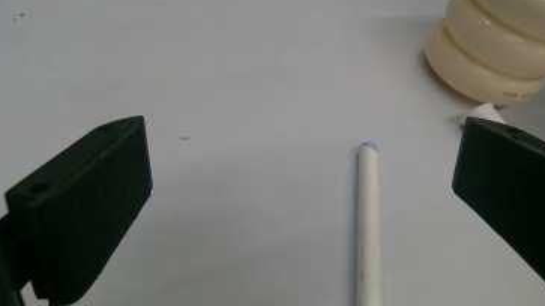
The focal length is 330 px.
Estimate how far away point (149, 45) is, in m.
0.236
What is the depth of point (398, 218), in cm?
19.5
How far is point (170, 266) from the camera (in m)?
0.151
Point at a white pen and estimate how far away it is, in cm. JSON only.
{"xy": [368, 222], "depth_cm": 18.2}
